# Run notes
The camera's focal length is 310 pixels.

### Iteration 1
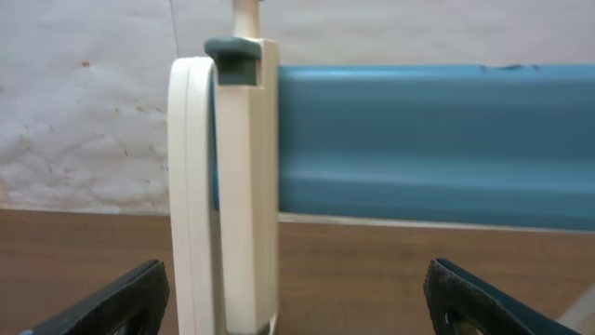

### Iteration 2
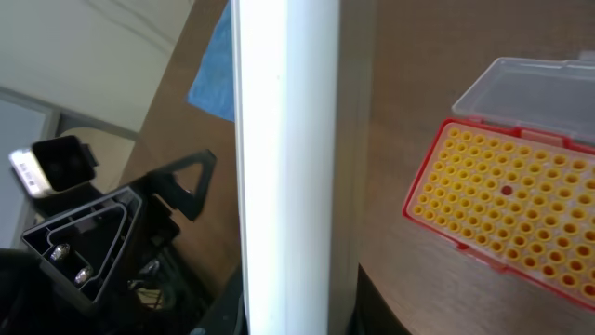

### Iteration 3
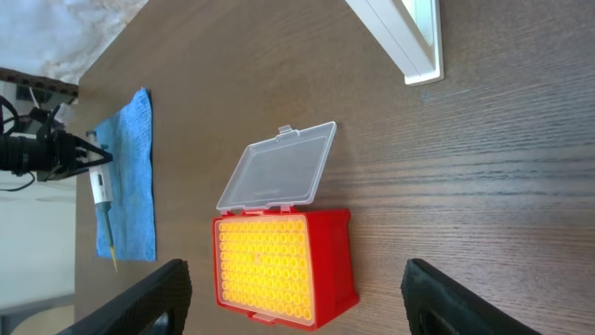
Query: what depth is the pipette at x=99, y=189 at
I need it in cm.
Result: 61.2 cm
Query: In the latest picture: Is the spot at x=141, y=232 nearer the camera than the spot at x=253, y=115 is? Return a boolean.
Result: False
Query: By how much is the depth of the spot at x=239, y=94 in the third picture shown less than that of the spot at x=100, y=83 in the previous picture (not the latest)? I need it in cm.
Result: 102.1 cm
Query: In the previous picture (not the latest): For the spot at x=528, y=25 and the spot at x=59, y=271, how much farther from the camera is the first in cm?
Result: 6.8 cm
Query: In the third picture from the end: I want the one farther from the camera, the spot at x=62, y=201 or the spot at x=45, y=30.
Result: The spot at x=62, y=201
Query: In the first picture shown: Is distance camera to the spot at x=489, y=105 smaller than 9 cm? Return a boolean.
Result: False
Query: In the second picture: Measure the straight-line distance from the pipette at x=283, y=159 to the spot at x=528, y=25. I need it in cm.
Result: 31.9 cm
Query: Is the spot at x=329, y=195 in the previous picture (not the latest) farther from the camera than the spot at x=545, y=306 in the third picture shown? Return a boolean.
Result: False
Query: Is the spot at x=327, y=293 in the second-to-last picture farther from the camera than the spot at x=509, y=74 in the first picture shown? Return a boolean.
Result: False
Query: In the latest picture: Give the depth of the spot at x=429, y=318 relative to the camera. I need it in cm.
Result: 7.8 cm
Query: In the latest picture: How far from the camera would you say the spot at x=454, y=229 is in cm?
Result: 21.2 cm
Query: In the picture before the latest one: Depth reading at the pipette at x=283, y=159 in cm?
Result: 5.7 cm
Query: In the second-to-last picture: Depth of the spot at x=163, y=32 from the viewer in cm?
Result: 154.1 cm
